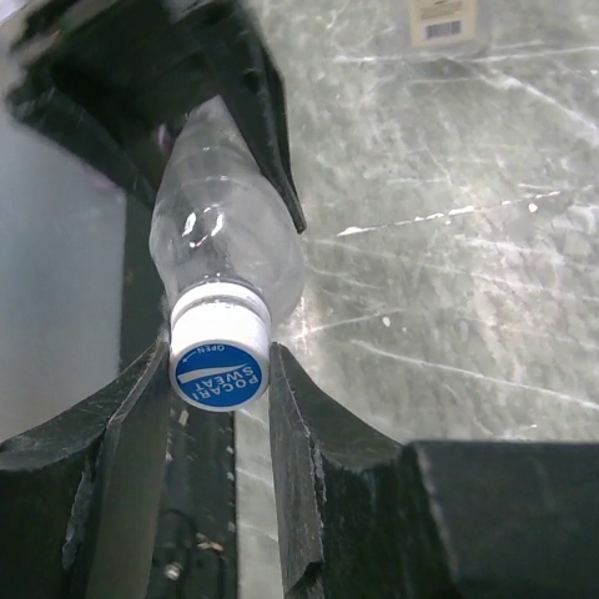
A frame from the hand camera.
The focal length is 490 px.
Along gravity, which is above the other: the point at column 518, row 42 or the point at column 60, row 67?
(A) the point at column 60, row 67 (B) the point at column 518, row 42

A

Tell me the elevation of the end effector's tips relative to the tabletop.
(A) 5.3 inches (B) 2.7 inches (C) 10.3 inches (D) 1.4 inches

C

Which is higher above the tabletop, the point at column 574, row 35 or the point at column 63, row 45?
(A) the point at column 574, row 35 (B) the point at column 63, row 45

B

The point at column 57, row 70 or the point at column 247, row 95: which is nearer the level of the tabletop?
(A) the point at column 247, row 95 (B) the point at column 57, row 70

A

